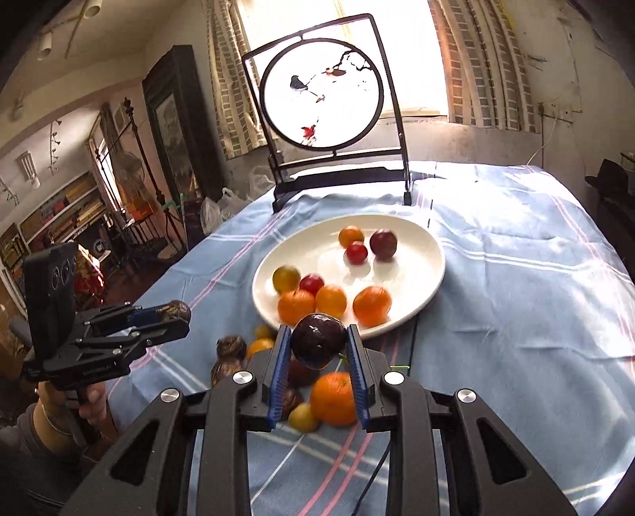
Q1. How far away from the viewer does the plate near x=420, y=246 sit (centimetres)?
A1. About 32.1 centimetres.

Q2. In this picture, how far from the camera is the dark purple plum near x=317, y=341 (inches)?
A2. About 4.6 inches.

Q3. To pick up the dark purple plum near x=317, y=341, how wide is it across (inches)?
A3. About 1.2 inches.

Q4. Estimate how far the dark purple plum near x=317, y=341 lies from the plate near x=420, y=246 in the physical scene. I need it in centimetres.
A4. About 25.9 centimetres.

